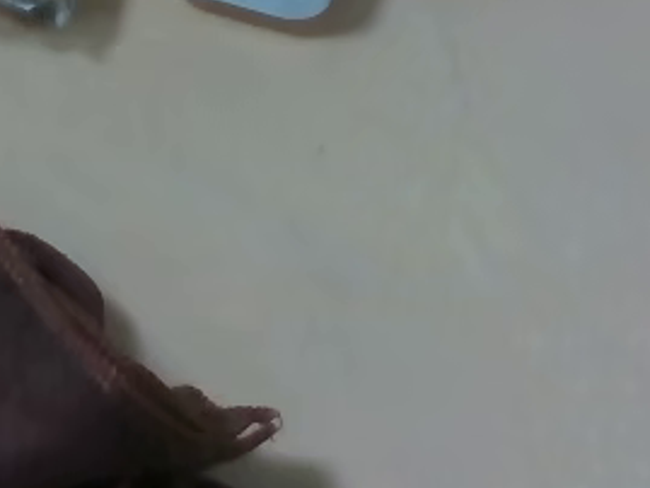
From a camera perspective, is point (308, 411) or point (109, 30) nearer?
point (308, 411)

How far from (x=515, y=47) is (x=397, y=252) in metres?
0.099

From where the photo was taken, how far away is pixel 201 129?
1.562 feet

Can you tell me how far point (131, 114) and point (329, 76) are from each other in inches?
2.71

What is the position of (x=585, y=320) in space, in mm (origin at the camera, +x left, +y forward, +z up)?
(-76, 447, -22)

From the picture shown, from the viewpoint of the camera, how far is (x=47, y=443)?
0.335m

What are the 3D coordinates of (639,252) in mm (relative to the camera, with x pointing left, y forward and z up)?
(-95, 464, -2)

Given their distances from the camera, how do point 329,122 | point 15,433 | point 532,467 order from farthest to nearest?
point 329,122 > point 532,467 > point 15,433

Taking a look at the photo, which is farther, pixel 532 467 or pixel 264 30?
pixel 264 30

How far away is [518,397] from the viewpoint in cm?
42.9

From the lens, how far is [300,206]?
46.1 cm

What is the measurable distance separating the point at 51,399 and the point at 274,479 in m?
0.089

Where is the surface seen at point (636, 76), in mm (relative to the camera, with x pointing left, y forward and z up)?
(-105, 507, 57)

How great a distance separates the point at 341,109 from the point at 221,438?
158 mm

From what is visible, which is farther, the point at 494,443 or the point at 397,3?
the point at 397,3

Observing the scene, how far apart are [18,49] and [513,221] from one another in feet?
0.570

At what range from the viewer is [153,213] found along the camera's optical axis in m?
0.454

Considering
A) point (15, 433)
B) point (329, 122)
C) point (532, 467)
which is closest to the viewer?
point (15, 433)

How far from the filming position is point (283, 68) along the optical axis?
495mm

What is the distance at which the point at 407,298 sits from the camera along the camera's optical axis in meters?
0.445

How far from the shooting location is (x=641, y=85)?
0.504 meters

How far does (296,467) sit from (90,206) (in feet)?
0.349

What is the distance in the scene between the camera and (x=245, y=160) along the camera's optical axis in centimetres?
47.0
